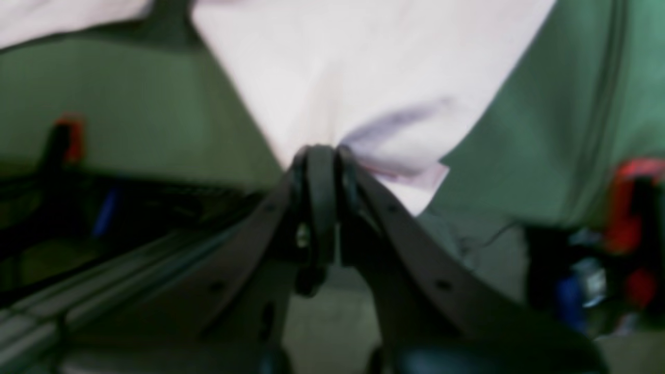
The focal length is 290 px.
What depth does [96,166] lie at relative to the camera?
21.5 centimetres

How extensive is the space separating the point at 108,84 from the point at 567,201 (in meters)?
0.312

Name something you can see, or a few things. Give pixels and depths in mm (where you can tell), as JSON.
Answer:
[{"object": "t-shirt", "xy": [353, 73]}, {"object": "table", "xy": [546, 129], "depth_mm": 164}]

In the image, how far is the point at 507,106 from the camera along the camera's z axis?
0.537 feet

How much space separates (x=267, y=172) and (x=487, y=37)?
153 millimetres

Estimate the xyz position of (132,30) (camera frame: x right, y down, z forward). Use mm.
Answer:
(-134, -105, 189)

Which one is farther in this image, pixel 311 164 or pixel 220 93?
pixel 220 93

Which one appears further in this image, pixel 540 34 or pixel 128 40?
pixel 128 40

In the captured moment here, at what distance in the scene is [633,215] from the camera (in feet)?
0.518

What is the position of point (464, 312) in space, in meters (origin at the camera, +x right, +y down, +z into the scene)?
(0.024, 0.023, 0.051)

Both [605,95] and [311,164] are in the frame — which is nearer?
[311,164]

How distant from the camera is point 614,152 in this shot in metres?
0.162

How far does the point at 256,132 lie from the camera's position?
0.624ft

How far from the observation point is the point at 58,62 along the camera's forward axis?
7.98 inches

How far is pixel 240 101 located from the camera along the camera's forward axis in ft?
0.617

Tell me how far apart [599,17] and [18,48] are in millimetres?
382

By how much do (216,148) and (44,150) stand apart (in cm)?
14.0

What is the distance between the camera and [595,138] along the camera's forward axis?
0.532ft
